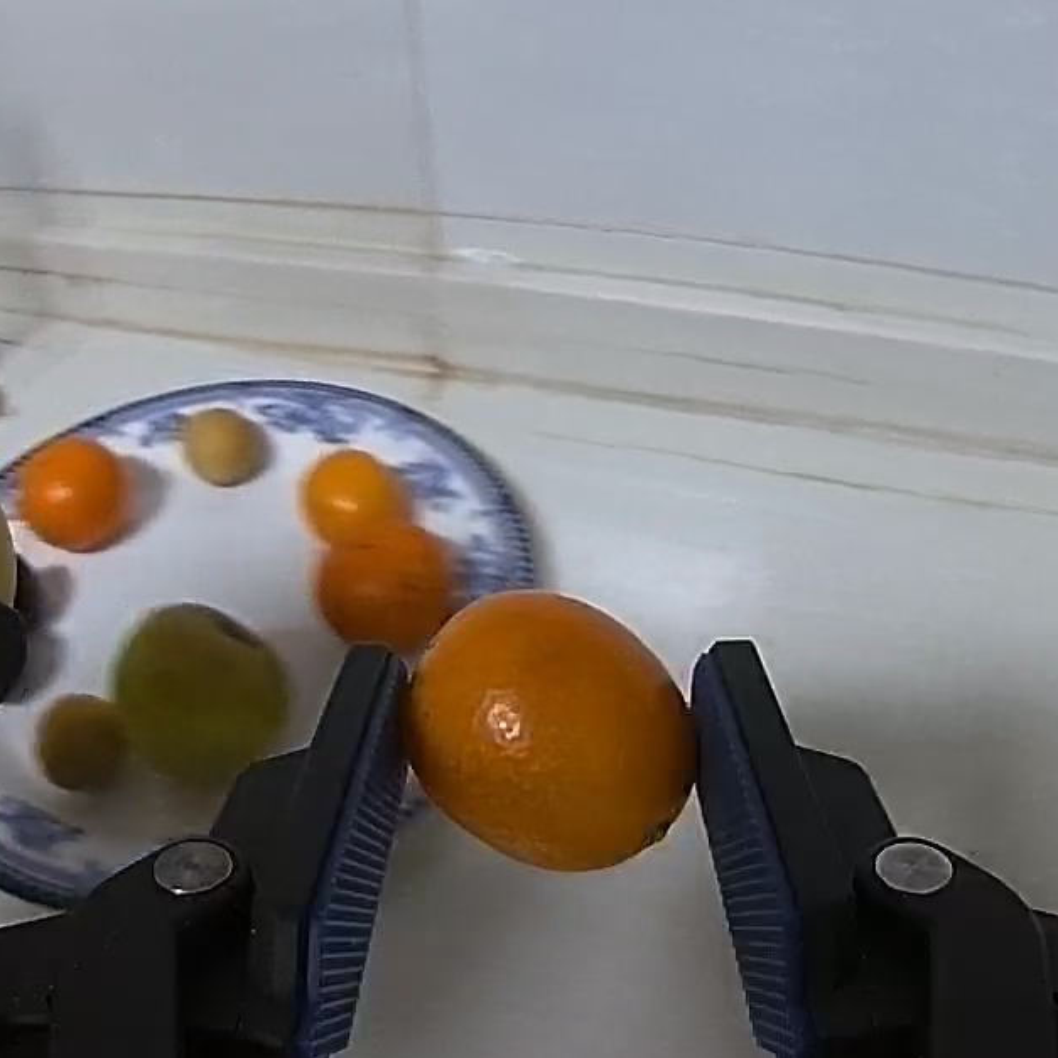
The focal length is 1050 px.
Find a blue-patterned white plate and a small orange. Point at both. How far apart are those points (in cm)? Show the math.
Blue-patterned white plate: pixel (238, 552), depth ≈ 33.2 cm
Small orange: pixel (547, 726), depth ≈ 10.8 cm
Gap in the image plane ≈ 10.3 cm
Depth gap = 33.2 - 10.8 = 22.4 cm
Total distance = √(gap in the image plane² + depth gap²) = √(10.3² + 22.4²) = 24.7 cm
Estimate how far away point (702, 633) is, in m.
0.302
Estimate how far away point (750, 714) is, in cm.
10.3
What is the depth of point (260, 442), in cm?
36.1
